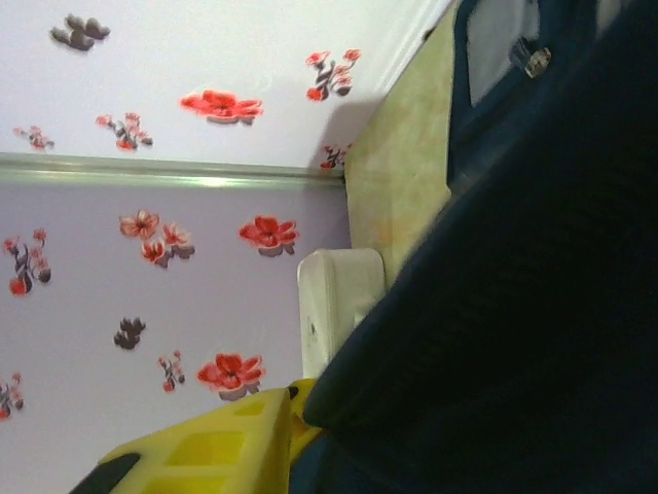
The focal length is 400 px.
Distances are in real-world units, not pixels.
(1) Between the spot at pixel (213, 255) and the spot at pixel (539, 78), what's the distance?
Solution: 65.9 cm
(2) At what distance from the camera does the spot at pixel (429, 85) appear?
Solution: 47.9 cm
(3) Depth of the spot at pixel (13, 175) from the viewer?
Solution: 69.2 cm
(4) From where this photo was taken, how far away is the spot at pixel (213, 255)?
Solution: 76.8 cm
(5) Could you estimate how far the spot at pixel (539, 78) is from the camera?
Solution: 21.2 cm
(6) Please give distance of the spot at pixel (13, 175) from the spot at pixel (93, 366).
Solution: 36.2 cm
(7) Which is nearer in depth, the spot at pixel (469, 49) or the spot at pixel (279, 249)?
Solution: the spot at pixel (469, 49)
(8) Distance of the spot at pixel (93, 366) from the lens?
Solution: 66.9 cm
